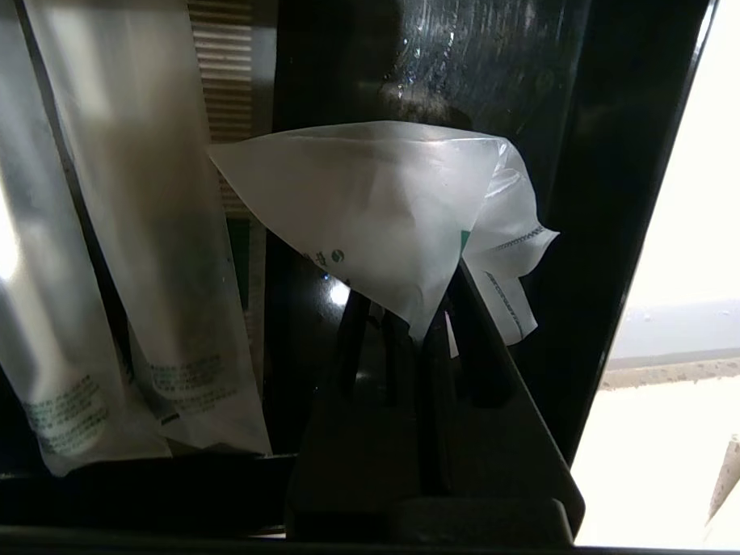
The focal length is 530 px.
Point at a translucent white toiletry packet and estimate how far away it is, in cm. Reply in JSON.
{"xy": [111, 27], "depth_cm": 11.3}
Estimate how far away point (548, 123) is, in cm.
15.0
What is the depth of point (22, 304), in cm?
12.9
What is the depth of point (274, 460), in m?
0.186
